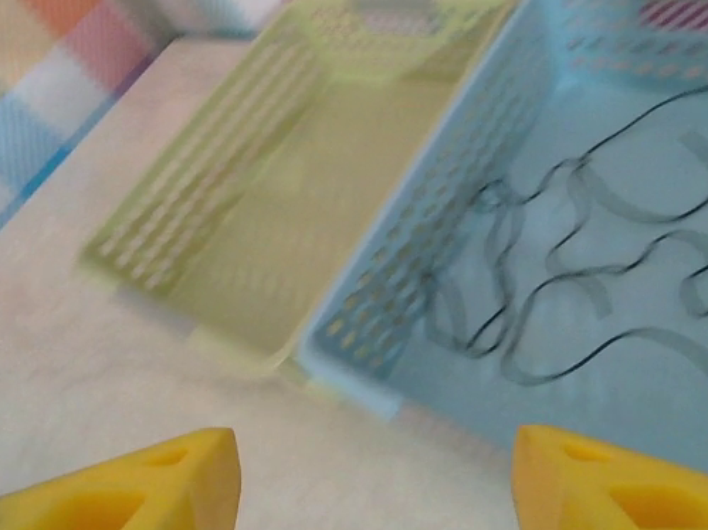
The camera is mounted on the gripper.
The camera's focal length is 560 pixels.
Would the hand remain short of the blue basket at pixel x=590, y=51 following a 0.6 meters forward move along its axis? Return a boolean. False
Up or down relative to the camera picture to get the arm pointing at the blue basket at pixel x=590, y=51? Up
How far forward along the approach axis does the yellow basket at pixel x=237, y=230 sit relative to the gripper's fingertips? (Unit: metres) 0.348 meters
